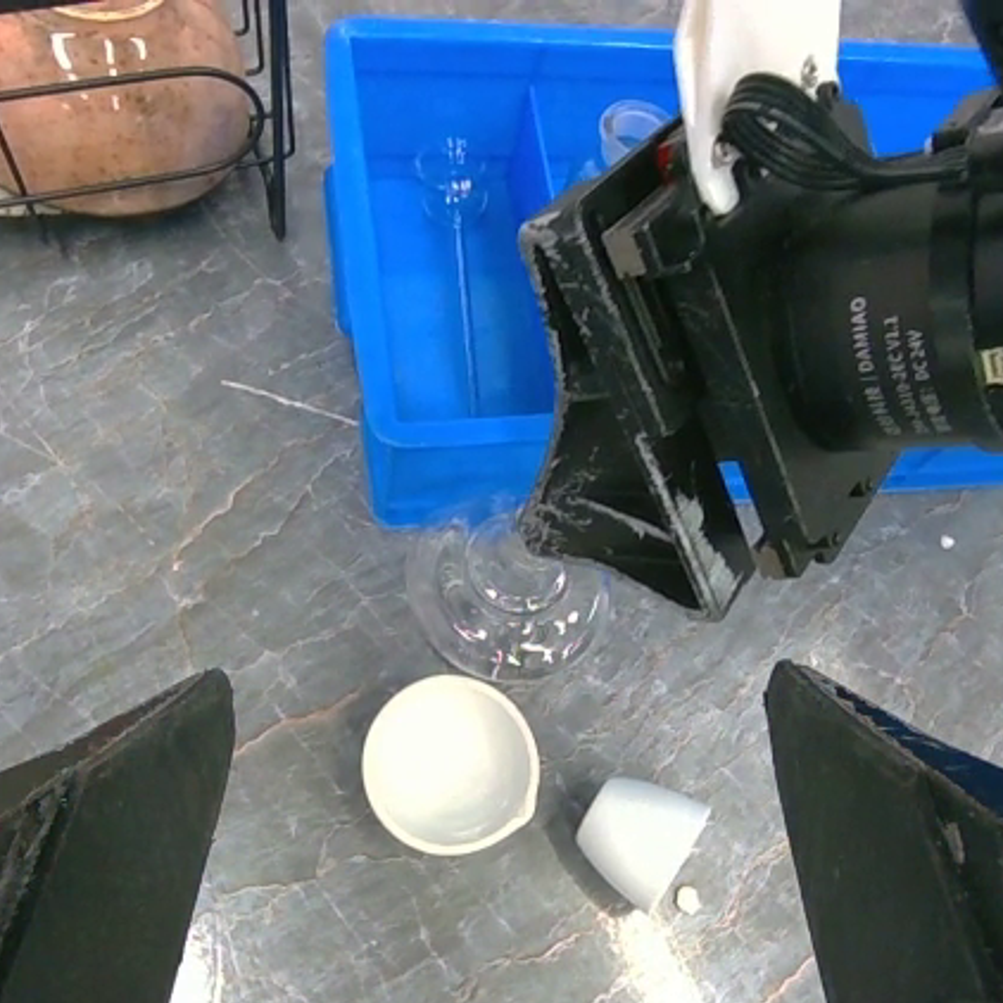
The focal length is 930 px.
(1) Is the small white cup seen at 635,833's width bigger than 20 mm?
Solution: Yes.
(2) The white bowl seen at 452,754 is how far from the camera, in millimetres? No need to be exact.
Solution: About 351 mm.
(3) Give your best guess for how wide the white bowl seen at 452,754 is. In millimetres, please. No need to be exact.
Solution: About 64 mm.
